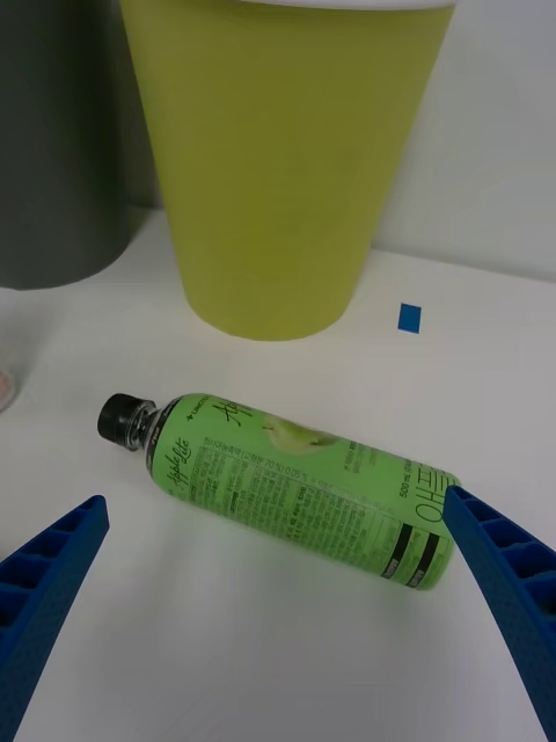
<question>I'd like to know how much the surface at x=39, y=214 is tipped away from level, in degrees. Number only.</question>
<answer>87</answer>
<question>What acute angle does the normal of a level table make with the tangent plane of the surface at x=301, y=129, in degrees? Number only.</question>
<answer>11</answer>
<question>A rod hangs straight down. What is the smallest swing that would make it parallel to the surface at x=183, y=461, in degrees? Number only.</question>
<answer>44</answer>
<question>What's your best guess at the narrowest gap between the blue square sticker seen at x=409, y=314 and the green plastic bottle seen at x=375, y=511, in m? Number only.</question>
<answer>0.179</answer>
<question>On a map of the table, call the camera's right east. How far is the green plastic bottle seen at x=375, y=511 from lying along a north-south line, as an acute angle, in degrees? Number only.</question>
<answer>74</answer>
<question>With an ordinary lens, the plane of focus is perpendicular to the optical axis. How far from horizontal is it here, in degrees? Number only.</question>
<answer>42</answer>
